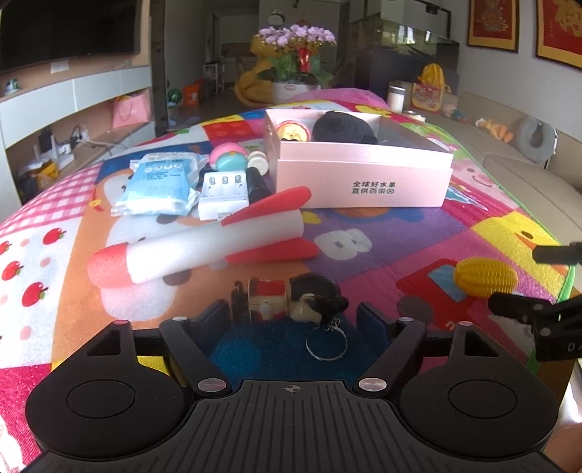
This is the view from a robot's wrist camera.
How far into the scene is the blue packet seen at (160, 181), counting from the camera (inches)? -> Approximately 9.1 inches.
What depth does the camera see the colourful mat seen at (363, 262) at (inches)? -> Around 8.1 inches.
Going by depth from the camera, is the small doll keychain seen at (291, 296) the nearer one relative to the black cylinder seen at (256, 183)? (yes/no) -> yes
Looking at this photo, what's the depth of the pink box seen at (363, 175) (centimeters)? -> 25.0 centimeters or so.
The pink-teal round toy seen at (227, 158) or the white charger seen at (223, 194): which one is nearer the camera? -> The nearer one is the white charger.
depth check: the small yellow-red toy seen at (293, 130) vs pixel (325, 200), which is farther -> Looks like the small yellow-red toy seen at (293, 130).
